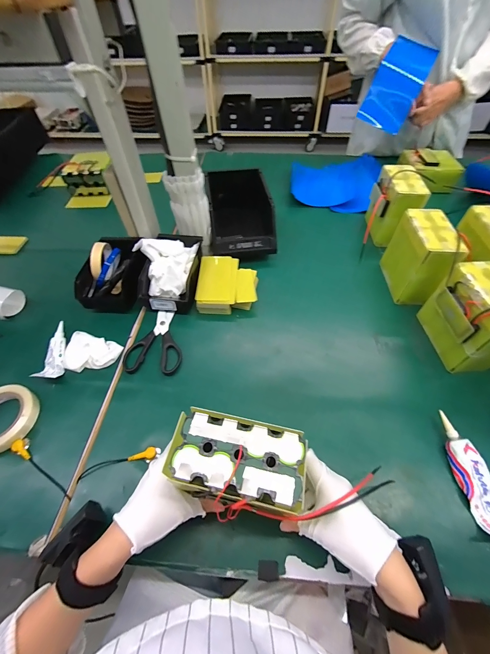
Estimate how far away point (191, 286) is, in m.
0.556
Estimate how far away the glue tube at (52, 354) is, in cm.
52.6
